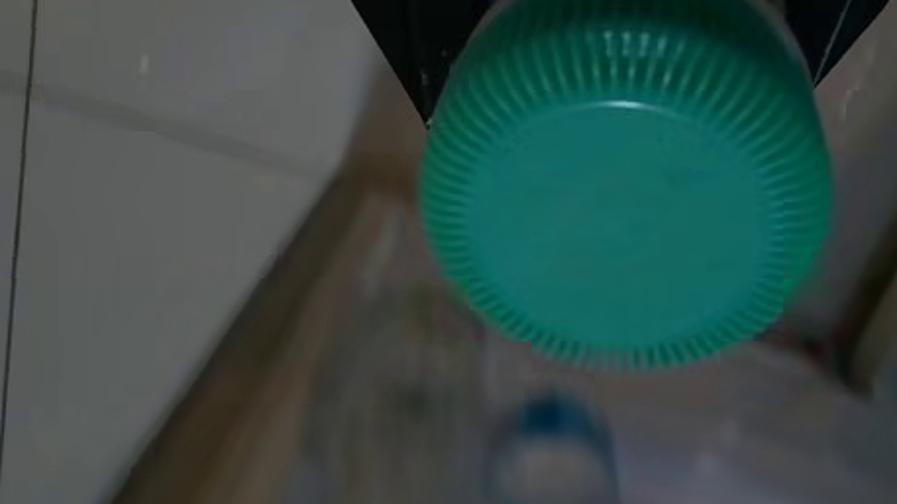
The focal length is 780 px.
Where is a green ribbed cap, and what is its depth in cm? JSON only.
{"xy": [625, 197], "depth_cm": 6.4}
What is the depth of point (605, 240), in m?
0.068
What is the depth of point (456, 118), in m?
0.064
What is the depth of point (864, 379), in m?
0.454
